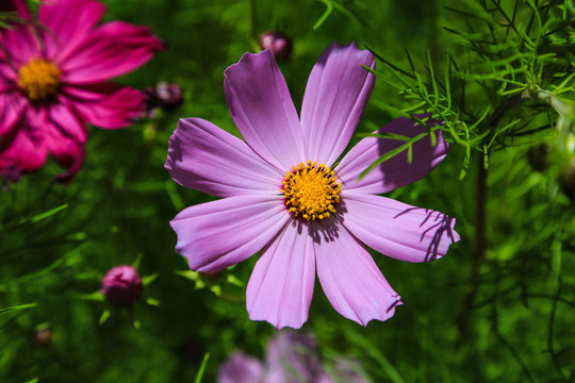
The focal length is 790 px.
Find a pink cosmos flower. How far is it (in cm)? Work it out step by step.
Location: (304, 190)
Edge pixels: (225, 71), (399, 303)
Span in pixels = √((399 - 225)² + (303 - 71)²) = 290 px
True span ≈ 7.2 cm
Distance from the camera = focal length · true span / span in pixels = 790 · 7.2 / 290 = 19.6 cm
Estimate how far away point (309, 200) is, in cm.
20.2
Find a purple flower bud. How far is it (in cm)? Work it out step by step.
Location: (121, 285)
Edge pixels: (107, 299), (136, 271)
Span in pixels = √((136 - 107)² + (299 - 271)²) = 40 px
True span ≈ 1.1 cm
Distance from the camera = focal length · true span / span in pixels = 790 · 1.1 / 40 = 21.7 cm
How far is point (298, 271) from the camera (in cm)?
19.4
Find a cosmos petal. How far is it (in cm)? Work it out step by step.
Location: (335, 100)
Edge pixels: (317, 162), (352, 43)
Span in pixels = √((352 - 317)² + (162 - 43)²) = 124 px
True span ≈ 3.1 cm
Distance from the camera = focal length · true span / span in pixels = 790 · 3.1 / 124 = 19.8 cm
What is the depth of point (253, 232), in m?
0.195
